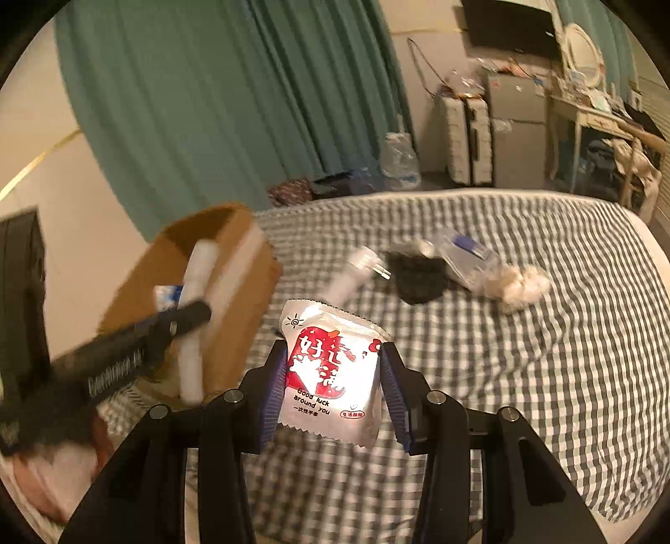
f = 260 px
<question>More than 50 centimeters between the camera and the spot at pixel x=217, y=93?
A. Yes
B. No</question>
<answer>A</answer>
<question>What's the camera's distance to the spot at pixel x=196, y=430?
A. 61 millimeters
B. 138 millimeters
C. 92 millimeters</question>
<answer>A</answer>
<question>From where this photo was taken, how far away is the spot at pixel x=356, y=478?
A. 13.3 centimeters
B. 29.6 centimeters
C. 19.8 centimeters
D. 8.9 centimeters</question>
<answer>C</answer>
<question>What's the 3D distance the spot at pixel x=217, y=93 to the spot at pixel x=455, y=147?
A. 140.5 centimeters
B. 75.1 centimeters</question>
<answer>A</answer>
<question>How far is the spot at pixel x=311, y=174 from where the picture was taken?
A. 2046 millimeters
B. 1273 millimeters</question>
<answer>A</answer>
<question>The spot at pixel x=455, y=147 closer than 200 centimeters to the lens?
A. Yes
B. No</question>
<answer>A</answer>
